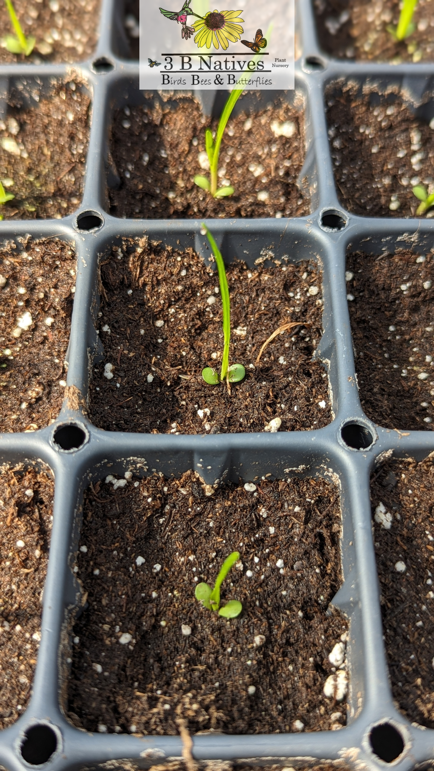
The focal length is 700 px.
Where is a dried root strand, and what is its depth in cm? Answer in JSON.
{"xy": [279, 332], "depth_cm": 13.0}
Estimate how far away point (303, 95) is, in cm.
15.4
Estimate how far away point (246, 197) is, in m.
0.15
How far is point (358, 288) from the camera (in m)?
0.14
